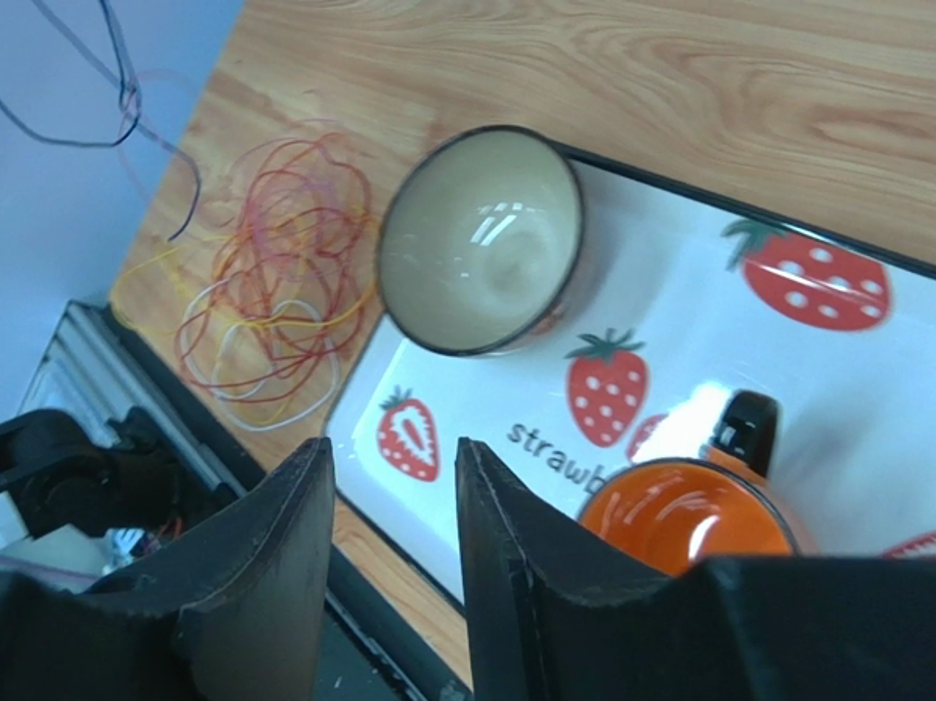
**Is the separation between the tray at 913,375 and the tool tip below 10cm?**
no

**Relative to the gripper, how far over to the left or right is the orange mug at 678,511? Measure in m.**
Looks like 0.117m to the right.

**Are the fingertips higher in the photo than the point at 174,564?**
Yes.

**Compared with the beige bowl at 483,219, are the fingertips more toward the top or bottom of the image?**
The fingertips are nearer the bottom of the image than the beige bowl at 483,219.

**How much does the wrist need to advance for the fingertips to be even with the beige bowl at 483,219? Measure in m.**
Approx. 0.253m.

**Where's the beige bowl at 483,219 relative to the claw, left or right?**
The beige bowl at 483,219? right.

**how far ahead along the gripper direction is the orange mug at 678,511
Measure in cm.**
The orange mug at 678,511: 4.9cm.

